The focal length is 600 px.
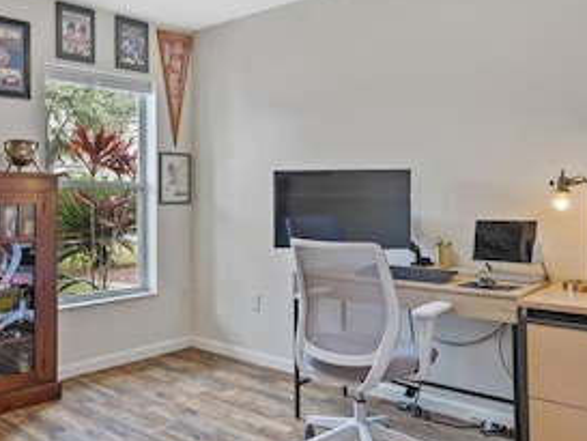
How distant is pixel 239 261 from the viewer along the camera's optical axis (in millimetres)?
4308

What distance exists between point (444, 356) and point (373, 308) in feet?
3.31

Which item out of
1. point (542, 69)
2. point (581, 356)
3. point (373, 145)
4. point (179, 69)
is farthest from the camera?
point (179, 69)

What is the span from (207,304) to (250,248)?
619mm

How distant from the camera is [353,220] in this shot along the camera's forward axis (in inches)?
134

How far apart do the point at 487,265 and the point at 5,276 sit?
254 centimetres

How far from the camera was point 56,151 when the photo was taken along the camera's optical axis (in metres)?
3.75

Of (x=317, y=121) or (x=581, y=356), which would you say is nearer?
(x=581, y=356)

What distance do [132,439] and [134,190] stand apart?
194cm

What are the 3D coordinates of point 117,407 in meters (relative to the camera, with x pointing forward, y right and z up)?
(3.24, -0.99, -1.04)

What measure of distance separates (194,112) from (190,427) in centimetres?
243

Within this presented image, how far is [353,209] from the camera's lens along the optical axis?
134 inches

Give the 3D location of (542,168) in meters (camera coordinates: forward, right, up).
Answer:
(3.14, 1.18, 0.26)

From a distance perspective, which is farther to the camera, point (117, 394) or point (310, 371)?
point (117, 394)

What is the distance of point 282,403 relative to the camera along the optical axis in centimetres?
343

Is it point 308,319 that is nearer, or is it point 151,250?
point 308,319

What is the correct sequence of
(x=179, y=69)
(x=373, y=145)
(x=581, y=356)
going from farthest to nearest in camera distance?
(x=179, y=69)
(x=373, y=145)
(x=581, y=356)

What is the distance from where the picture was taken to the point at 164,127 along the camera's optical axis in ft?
14.3

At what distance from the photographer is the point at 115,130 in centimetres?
413

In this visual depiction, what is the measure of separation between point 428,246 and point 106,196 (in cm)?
216

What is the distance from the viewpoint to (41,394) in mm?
3239

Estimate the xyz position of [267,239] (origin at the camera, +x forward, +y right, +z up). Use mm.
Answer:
(4155, -206, -129)

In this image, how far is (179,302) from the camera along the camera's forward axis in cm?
450
